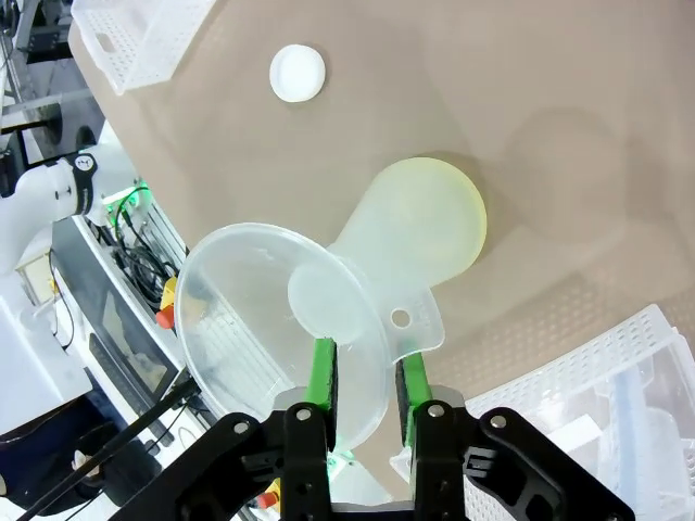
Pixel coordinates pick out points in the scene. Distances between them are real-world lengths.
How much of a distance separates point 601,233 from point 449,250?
0.125 metres

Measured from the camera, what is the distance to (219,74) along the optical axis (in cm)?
37.1

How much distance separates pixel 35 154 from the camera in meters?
2.324

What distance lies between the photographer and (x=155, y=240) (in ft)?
2.504

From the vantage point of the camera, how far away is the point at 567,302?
29.3cm

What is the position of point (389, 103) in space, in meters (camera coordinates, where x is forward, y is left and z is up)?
(0.305, -0.032, 0.134)

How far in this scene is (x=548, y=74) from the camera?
23.9cm

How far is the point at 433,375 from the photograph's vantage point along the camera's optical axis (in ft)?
1.258

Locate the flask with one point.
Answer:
[426, 230]

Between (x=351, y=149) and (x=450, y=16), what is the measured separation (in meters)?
0.143

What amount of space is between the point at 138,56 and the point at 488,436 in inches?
16.99

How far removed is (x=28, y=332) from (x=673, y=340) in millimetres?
1405

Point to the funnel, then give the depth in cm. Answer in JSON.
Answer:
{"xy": [273, 315], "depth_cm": 17.5}

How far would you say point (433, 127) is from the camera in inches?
11.65

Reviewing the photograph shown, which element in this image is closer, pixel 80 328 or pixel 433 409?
pixel 433 409

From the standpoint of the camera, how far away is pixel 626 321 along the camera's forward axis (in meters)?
0.269

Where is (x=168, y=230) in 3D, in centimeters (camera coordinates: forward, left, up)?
(73.0, 36.2, 7.1)

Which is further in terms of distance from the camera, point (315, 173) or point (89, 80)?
point (89, 80)

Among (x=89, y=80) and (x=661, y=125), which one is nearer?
(x=661, y=125)
